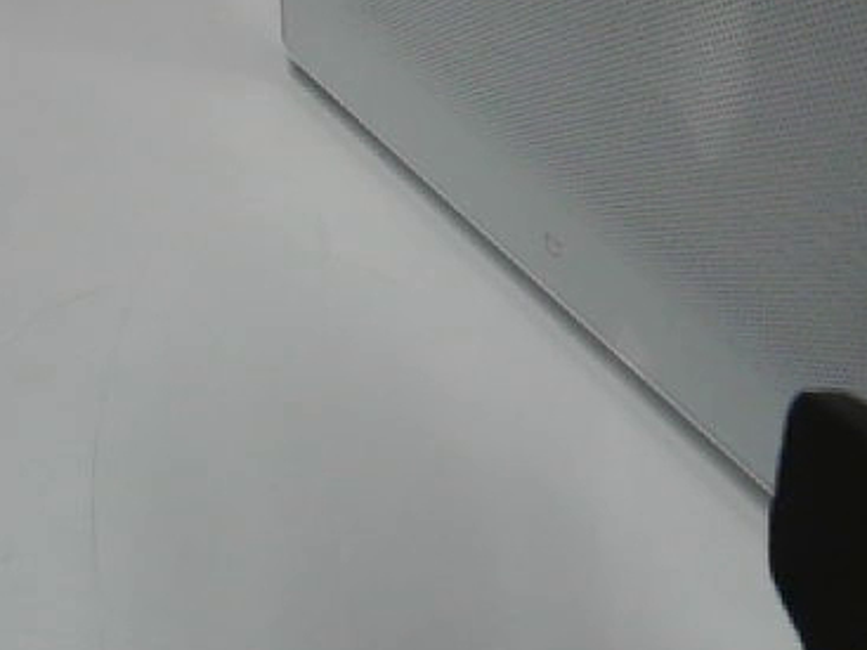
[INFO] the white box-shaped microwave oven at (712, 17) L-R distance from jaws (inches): right: 4.3
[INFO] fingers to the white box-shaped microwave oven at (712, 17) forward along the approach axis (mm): 216
